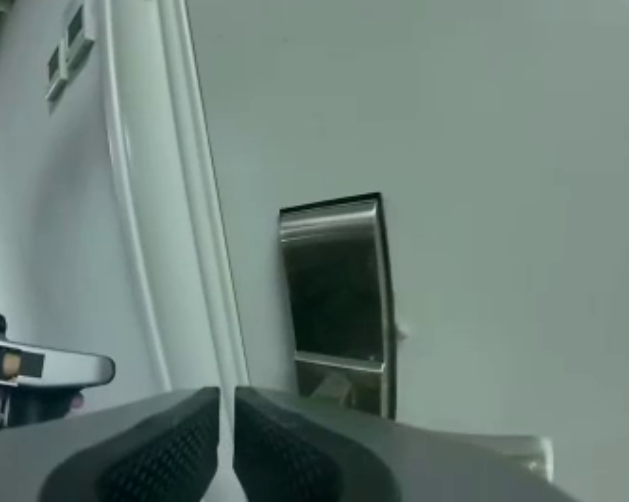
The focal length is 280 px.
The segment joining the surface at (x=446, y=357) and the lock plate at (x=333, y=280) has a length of 8.3 cm.
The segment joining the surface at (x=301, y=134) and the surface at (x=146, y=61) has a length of 18.6 cm.
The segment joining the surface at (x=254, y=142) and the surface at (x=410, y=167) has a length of 10.9 cm.
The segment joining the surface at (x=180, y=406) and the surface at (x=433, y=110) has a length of 18.3 cm.
